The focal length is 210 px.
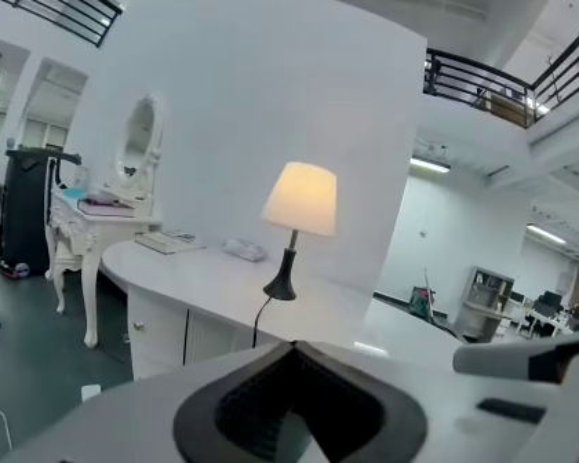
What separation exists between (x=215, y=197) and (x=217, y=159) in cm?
20.9

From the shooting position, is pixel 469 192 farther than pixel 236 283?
Yes

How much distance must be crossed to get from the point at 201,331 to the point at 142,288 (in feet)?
0.728

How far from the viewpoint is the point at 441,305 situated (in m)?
2.961

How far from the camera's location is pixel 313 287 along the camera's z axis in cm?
73.7

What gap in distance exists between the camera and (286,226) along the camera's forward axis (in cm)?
48.8

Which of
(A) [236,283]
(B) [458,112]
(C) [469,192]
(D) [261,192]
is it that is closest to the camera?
(A) [236,283]

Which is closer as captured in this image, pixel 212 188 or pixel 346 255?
pixel 346 255

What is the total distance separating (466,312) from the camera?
2.628m

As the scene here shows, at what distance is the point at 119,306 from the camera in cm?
131.0

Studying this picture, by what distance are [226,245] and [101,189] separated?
1.304 m

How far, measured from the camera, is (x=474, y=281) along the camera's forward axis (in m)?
2.717

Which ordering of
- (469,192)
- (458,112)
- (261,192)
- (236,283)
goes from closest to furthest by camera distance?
(236,283) < (261,192) < (458,112) < (469,192)

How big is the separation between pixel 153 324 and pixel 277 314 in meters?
0.355

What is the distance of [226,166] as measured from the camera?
3.382 ft

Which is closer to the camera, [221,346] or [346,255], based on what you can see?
[221,346]

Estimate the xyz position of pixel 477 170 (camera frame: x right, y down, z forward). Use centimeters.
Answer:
(317.0, -107.2, 277.7)

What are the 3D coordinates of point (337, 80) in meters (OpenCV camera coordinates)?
(0.223, -0.713, 0.858)

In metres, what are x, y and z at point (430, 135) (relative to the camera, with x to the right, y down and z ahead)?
(1.769, -1.221, 2.227)

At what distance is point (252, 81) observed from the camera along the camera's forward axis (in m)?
0.991

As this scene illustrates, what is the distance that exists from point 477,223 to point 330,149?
11.594ft

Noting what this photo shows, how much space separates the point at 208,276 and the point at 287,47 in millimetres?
1209

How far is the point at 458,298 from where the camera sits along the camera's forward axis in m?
2.870
